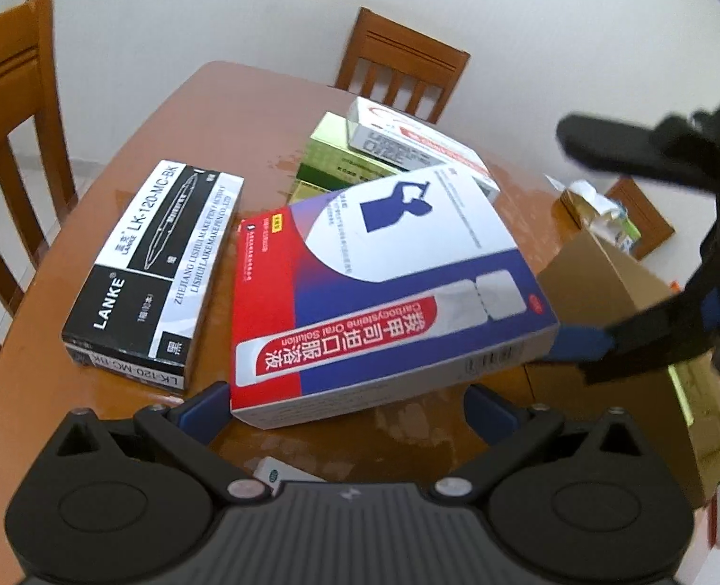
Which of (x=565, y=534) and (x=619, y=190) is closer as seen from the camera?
(x=565, y=534)

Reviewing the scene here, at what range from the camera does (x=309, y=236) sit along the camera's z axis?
16.3cm

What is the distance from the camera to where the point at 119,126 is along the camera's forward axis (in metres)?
0.887

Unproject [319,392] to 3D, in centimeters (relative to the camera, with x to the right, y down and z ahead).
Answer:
(-1.4, 3.5, 12.0)

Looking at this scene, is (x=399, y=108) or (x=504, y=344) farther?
(x=399, y=108)

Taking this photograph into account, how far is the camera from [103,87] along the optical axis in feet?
2.499

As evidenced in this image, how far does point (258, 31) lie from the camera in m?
0.744

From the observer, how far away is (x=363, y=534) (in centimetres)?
4.7

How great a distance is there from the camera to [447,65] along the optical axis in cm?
83.8

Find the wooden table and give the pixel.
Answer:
[202, 125]

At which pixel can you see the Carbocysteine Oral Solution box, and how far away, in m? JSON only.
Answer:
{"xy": [382, 295], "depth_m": 0.137}

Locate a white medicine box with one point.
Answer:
(415, 139)

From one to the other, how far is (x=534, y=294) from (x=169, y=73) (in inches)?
44.44

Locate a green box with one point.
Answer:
(340, 163)

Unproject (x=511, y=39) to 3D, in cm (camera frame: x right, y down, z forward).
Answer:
(46.0, -76.8, 79.5)

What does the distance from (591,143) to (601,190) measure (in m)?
1.566

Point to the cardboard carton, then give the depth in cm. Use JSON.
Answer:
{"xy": [606, 421], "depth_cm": 7.3}

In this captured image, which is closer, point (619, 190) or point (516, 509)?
point (516, 509)

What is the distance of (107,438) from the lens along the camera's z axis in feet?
0.210

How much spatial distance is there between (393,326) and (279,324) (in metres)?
0.046

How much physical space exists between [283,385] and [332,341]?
24 millimetres

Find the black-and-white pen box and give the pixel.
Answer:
(155,271)

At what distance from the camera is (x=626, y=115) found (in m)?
0.932
